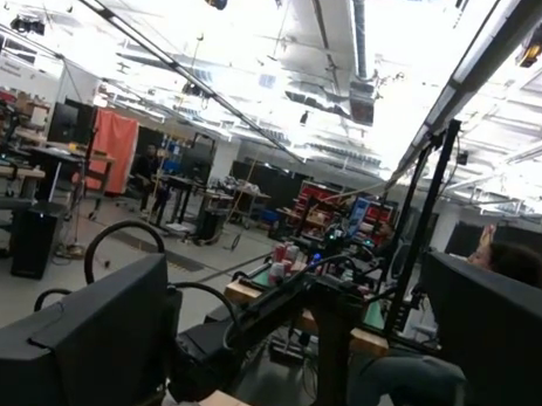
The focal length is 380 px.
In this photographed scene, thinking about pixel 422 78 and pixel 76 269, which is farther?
pixel 422 78

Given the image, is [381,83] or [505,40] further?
[381,83]

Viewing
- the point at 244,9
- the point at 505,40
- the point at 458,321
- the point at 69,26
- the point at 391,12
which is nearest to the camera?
the point at 458,321

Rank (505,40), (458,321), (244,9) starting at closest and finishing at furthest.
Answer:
(458,321) → (505,40) → (244,9)

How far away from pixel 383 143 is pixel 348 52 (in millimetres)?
1777

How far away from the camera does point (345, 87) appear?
5259mm

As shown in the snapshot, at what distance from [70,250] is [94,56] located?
3017mm

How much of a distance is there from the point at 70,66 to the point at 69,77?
16.8 cm

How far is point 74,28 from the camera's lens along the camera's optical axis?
17.207 ft

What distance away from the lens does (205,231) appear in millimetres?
5628

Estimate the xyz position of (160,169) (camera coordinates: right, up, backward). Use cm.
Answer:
(-161.6, 49.7, -554.5)

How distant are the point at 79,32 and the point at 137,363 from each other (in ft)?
20.738

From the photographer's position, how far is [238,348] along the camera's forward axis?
46.3cm

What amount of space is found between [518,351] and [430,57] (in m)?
4.275

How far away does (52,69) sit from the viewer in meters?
5.177

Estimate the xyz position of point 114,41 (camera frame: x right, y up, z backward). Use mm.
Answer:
(-2228, 2293, -5329)

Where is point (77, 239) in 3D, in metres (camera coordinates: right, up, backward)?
(-2.186, -0.412, -4.234)

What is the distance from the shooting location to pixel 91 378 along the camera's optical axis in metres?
0.068

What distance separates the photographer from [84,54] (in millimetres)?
5317

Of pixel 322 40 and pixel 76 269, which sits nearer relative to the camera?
pixel 76 269

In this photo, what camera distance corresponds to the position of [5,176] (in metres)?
3.162

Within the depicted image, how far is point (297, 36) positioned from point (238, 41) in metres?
0.925

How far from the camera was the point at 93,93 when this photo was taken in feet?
17.820
